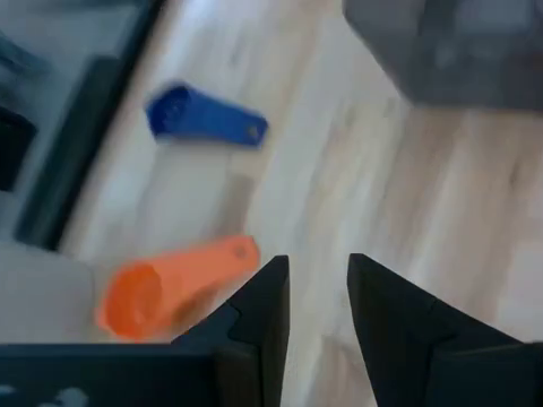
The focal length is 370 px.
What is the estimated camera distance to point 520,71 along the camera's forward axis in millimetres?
164

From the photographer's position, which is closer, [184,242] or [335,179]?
[335,179]

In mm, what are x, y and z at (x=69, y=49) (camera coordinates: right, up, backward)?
(-1254, 959, -2307)

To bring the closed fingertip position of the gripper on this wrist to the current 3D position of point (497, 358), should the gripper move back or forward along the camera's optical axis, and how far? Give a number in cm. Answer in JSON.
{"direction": "back", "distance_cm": 6.7}

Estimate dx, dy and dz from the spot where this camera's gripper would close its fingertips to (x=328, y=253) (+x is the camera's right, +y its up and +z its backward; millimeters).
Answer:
(24, -13, -131)

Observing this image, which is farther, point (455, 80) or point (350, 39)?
point (350, 39)

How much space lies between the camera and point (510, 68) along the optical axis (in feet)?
0.54

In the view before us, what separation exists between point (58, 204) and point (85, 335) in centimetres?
14.7

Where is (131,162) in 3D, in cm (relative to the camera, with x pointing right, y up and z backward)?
(-14.3, 4.2, -37.9)

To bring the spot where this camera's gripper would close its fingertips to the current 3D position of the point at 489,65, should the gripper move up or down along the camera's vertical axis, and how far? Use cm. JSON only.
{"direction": "up", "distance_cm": 8.5}

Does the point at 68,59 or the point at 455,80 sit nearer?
the point at 455,80

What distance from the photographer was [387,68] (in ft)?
0.67

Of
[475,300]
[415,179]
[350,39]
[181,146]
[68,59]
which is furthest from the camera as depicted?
[68,59]

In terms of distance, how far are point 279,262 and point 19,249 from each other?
30.6 centimetres

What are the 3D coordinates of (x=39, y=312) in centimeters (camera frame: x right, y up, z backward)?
(-19.3, -9.1, -30.6)

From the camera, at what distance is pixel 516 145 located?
199 millimetres

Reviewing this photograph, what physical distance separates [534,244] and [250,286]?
17.2cm

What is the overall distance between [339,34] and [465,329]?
0.899 feet

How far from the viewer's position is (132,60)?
416 mm

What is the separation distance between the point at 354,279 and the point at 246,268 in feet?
0.57

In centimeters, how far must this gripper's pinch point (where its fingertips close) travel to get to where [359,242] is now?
13.0

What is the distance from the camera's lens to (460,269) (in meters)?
0.20

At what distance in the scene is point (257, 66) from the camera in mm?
324

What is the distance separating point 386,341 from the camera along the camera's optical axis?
75 mm

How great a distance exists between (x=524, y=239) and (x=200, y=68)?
0.31 meters

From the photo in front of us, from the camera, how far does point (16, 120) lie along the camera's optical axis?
225.0cm

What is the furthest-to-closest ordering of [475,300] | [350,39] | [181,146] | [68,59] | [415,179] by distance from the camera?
[68,59] > [181,146] > [350,39] > [415,179] > [475,300]
